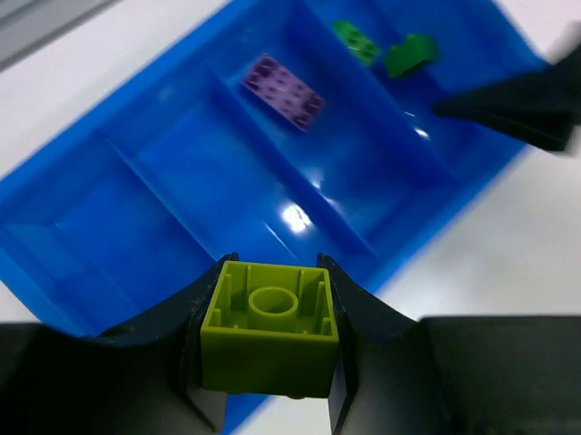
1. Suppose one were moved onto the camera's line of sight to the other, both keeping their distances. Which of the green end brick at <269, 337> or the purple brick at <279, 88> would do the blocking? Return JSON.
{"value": "the green end brick"}
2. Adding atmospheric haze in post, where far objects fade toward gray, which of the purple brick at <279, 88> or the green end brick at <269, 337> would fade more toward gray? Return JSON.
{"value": "the purple brick"}
